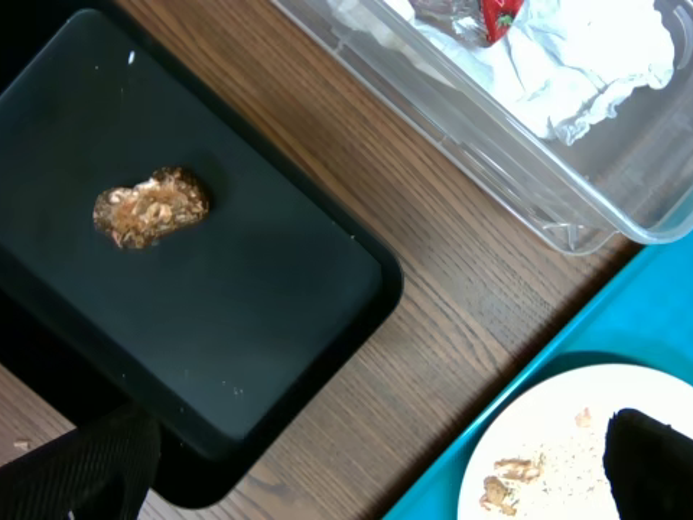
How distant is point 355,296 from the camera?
0.300 metres

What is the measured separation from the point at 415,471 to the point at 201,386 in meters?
0.149

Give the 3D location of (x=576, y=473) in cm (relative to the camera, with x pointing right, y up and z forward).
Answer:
(14.8, -13.7, 28.9)

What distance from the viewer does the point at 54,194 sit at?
306 mm

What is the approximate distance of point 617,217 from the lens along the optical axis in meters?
0.189

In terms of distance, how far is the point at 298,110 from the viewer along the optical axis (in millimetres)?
299

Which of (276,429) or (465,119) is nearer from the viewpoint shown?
(465,119)

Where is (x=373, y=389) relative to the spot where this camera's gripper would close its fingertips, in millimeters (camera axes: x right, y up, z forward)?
(11, -50, 208)

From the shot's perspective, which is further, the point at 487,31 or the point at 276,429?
the point at 276,429

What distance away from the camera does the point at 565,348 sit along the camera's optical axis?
0.293m

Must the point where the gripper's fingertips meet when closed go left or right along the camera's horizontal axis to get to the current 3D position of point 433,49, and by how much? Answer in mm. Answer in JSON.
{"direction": "right", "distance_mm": 29}

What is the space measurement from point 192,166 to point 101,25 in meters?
0.103

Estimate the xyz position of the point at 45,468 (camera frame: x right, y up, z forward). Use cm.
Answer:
(-4.2, -2.9, 6.9)

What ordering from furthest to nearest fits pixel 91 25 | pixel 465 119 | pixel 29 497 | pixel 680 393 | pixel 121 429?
pixel 91 25 > pixel 680 393 > pixel 465 119 > pixel 121 429 > pixel 29 497

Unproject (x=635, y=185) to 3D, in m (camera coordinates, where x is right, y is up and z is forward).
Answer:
(0.184, 0.047, 0.283)

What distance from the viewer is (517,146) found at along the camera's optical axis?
0.205 meters

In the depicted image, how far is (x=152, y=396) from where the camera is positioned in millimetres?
308

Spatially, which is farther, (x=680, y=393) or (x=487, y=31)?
(x=680, y=393)

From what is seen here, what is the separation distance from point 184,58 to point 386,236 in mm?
168

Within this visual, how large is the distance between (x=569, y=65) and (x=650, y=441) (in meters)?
0.260

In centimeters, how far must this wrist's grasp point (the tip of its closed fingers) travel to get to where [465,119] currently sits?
18.7

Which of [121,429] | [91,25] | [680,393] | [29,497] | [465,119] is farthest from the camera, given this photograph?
[91,25]

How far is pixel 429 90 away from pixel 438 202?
0.073m

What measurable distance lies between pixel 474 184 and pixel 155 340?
22.6 centimetres

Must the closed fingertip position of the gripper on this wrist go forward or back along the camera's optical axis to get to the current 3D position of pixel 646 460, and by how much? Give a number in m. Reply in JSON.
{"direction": "back", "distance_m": 0.018}

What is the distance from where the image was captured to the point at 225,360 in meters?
0.305

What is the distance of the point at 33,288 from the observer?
1.013 feet
